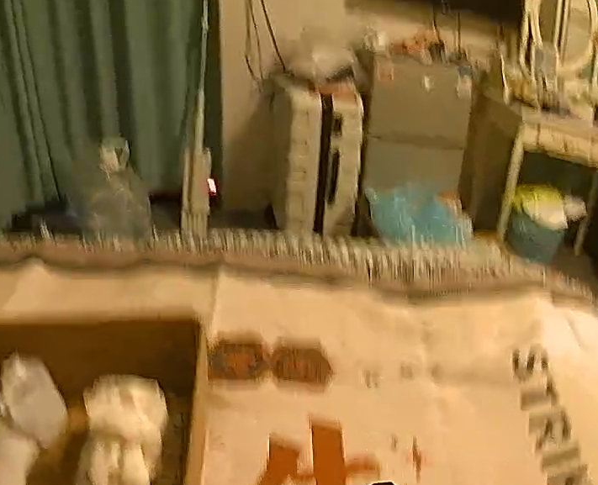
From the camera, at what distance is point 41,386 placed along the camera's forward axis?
38.8 centimetres

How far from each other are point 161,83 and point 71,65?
1.300 ft

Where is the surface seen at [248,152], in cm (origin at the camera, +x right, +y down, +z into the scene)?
(-20.6, -39.2, 223.9)

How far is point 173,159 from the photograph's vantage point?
2271 millimetres

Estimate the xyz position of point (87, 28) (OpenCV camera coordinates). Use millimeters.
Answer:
(-820, -943, 1948)

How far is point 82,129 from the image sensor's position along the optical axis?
2150 mm

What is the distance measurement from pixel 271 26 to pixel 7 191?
1.307m

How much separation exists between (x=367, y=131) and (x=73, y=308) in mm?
1464

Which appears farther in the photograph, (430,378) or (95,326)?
(430,378)

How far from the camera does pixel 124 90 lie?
2098 millimetres

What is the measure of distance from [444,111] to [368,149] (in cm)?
33.1

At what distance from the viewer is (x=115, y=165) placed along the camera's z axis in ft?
5.526

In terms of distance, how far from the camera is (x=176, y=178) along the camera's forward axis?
2296 millimetres

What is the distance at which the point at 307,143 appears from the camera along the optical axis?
5.948 ft

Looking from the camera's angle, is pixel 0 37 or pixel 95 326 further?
pixel 0 37

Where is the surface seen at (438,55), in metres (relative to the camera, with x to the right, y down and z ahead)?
(0.554, -0.703, 1.820)

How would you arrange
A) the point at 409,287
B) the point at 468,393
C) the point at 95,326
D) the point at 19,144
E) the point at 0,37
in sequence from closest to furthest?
the point at 95,326 → the point at 468,393 → the point at 409,287 → the point at 0,37 → the point at 19,144

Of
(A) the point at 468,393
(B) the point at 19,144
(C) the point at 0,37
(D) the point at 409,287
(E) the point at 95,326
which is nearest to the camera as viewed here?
(E) the point at 95,326

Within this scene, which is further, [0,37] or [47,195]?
[47,195]

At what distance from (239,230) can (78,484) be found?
1861 mm

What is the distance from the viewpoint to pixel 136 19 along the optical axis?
1.965 m

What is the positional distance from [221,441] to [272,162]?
1.832 m

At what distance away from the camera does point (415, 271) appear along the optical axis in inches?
27.49
